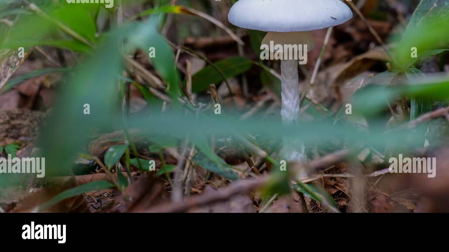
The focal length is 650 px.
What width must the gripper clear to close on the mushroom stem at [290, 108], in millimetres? approximately 10 mm
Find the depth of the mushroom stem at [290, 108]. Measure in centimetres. approximately 42.6 cm
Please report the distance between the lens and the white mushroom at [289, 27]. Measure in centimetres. approximately 36.3 cm
